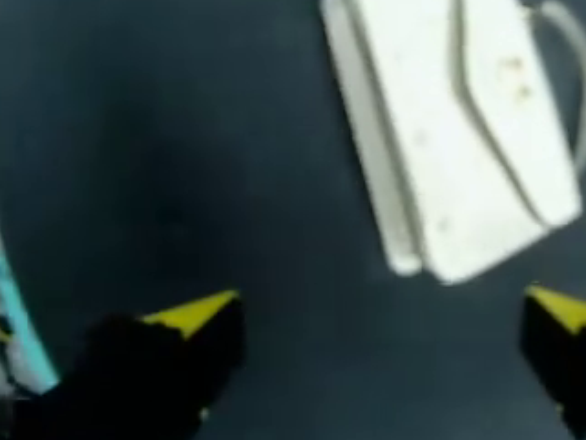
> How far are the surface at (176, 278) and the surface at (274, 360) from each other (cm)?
roughly 7.9 centimetres
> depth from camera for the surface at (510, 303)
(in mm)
roughly 260 millimetres
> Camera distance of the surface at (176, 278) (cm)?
roughly 23.3 centimetres
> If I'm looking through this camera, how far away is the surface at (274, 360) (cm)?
roughly 24.0 centimetres
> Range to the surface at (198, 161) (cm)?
roughly 23.4 centimetres
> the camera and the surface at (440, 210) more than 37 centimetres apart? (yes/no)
no
